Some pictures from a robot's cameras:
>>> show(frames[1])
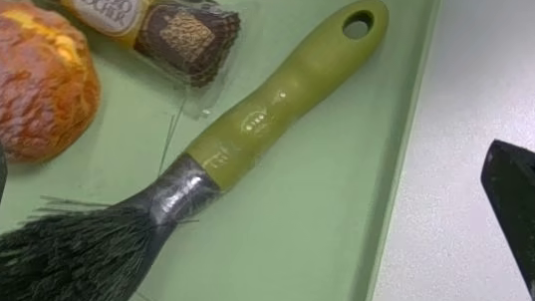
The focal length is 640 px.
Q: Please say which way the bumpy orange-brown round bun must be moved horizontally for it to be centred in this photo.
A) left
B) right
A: B) right
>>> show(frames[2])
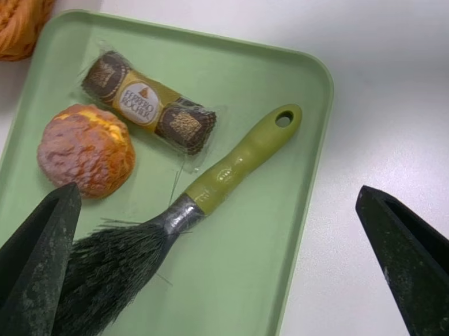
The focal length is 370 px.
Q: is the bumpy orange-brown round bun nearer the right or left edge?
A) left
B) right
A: A) left
